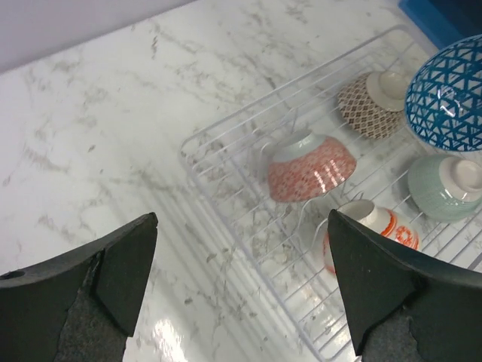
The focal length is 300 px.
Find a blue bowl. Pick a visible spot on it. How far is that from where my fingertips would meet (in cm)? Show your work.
Where the fingertips would meet: pixel (241, 219), depth ≈ 14.9 cm
Blue bowl: pixel (444, 92), depth ≈ 28.9 cm
Ahead = object depth − fingertip depth = 28.9 − 14.9 = 14.0 cm
Right of the fingertips ≈ 19.9 cm
Down from the fingertips ≈ -10.7 cm
Straight-line distance = √(ahead² + right² + down²) = √(14.0² + 19.9² + (-10.7)²) = 26.6 cm
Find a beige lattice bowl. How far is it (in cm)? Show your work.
Location: (375, 122)
Opposite edges: (347, 84), (390, 134)
Span in the image = √((390 − 347)² + (134 − 84)²) = 66 px
Physical span ≈ 10.5 cm
Distance = focal length × physical span / span in the image = 300 × 10.5 / 66 = 47.7 cm
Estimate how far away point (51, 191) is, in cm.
38.8
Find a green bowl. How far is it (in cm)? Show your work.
Location: (431, 196)
Opposite edges: (419, 159), (461, 219)
Span in the image = √((461 − 419)² + (219 − 159)²) = 73 px
Physical span ≈ 10.4 cm
Distance = focal length × physical span / span in the image = 300 × 10.4 / 73 = 42.7 cm
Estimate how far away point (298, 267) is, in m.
0.41
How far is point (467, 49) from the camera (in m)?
0.27
